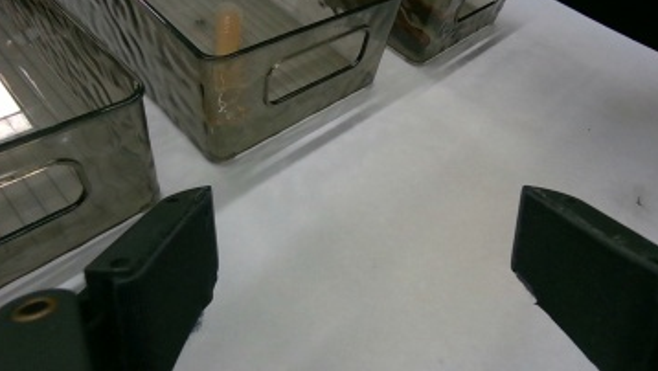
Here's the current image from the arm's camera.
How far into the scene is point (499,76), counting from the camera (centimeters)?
35.4 centimeters.
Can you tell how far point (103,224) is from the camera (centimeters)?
19.4 centimeters.
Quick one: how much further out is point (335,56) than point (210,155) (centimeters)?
8.1 centimeters.
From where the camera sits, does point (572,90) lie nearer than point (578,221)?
No.
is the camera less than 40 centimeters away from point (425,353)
Yes.
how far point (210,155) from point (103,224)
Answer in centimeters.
6.8 centimeters.
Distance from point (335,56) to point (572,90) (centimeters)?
22.5 centimeters.
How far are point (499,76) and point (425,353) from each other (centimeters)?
26.4 centimeters.
